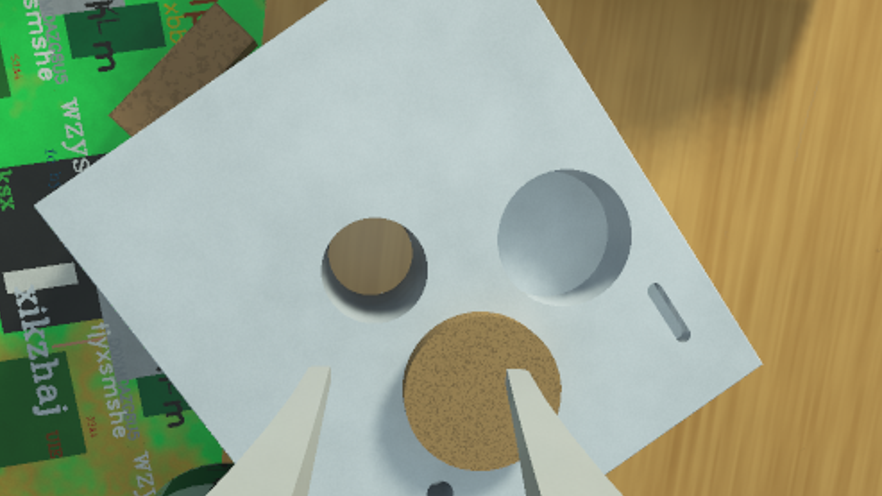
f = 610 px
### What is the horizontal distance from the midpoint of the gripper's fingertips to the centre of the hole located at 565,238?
Approximately 0.064 m.

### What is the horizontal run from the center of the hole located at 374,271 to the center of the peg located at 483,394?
Approximately 0.055 m.

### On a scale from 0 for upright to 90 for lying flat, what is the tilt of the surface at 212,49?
Approximately 90°.

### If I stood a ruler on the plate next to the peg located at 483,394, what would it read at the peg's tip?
Approximately 0.008 m.

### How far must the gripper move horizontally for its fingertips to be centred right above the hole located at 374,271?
Approximately 0.021 m.

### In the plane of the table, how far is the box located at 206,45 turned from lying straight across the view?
Approximately 46°.

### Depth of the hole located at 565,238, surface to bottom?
Approximately 0.020 m.

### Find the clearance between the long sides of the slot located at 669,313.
Approximately 0.006 m.

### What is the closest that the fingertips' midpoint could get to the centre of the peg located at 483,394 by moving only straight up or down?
Approximately 0.035 m.

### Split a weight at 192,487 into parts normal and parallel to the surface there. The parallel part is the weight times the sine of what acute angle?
Approximately 90°.

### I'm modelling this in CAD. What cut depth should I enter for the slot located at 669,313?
Approximately 0.006 m.

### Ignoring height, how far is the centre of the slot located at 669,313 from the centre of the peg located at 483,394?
Approximately 0.073 m.

